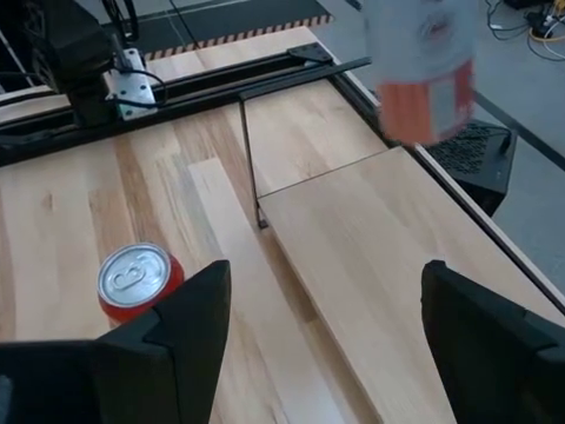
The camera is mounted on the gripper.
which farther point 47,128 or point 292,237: Point 47,128.
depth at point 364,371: 31.6 centimeters.
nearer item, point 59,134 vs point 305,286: Point 305,286.
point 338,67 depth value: 62.7 centimeters.
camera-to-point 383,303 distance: 35.1 centimeters.
